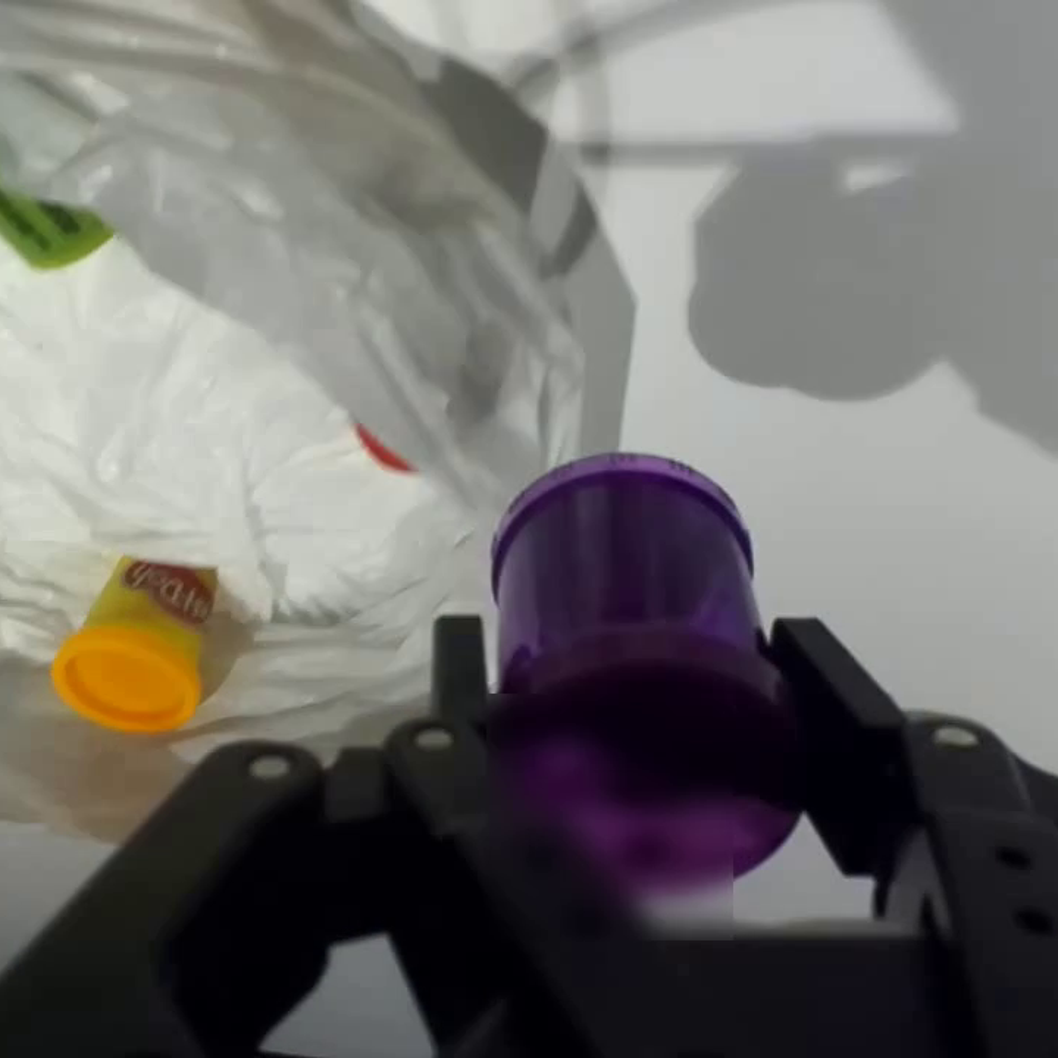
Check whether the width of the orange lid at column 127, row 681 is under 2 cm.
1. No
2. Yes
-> 1
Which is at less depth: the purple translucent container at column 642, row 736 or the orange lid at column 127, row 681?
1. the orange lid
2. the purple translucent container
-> 2
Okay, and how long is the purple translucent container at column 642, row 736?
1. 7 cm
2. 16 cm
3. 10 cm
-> 1
